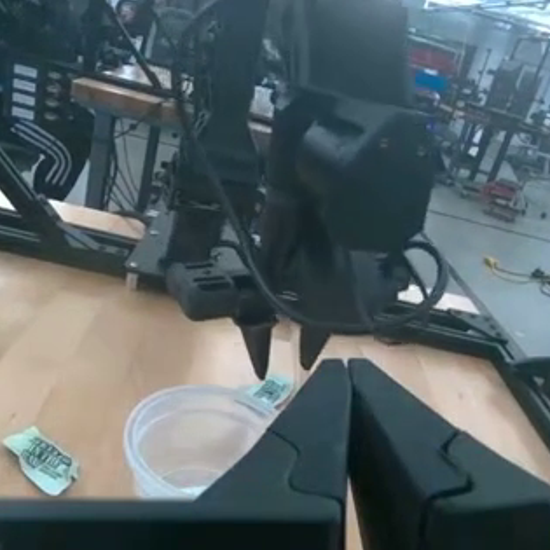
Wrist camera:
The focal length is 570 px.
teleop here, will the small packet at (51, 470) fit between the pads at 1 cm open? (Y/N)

N

